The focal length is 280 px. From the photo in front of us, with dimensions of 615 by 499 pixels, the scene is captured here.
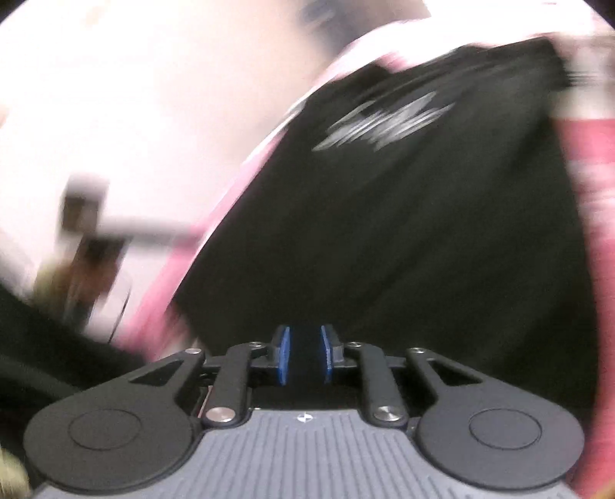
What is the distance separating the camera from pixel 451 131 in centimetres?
25.6

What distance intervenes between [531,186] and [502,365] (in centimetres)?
13.6

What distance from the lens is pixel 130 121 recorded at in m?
0.97

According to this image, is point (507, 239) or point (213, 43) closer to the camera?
point (507, 239)

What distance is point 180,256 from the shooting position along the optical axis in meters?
0.52

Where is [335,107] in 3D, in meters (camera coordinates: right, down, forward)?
(0.057, -0.294, 0.483)

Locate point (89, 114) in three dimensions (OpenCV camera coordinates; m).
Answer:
(-0.911, -0.632, 0.836)

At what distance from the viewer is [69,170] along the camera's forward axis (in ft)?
2.79

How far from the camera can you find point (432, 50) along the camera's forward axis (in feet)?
1.43

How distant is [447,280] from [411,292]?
0.093 feet

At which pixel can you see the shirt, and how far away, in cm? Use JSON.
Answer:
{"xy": [404, 230], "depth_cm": 22.9}

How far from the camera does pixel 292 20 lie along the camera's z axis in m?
1.24

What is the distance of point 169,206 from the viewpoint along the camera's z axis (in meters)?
1.19

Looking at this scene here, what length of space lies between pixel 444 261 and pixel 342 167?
0.20 m

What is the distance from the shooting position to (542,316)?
123 mm

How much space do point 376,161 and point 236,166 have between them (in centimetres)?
116.8

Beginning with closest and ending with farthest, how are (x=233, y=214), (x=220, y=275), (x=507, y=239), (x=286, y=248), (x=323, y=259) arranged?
1. (x=507, y=239)
2. (x=323, y=259)
3. (x=286, y=248)
4. (x=220, y=275)
5. (x=233, y=214)

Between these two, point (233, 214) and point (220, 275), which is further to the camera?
point (233, 214)
